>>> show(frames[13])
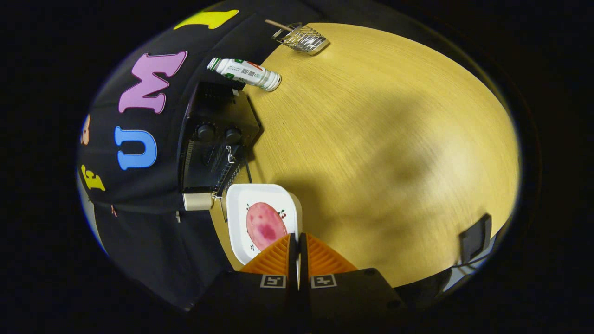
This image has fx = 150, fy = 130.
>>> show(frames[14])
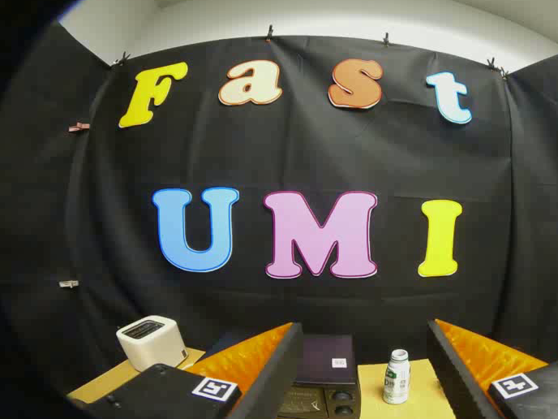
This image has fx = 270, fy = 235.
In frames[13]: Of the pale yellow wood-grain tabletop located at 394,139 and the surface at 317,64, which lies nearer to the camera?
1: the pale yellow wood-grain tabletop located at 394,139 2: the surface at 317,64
1

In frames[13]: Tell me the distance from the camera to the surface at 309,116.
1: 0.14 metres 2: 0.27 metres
2

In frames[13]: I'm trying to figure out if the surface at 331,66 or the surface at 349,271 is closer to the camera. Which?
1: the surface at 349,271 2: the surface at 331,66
1

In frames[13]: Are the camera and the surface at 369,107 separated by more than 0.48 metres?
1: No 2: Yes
1

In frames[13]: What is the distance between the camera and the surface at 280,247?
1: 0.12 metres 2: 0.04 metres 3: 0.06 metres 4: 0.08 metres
1

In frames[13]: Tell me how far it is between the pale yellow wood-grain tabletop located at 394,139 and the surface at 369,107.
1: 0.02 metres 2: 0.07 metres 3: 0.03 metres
2

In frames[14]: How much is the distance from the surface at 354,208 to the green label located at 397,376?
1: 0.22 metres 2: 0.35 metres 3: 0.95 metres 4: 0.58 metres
4

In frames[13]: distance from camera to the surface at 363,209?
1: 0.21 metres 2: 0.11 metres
1

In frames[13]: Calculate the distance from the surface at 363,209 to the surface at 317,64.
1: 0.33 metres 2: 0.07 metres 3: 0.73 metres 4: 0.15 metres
1

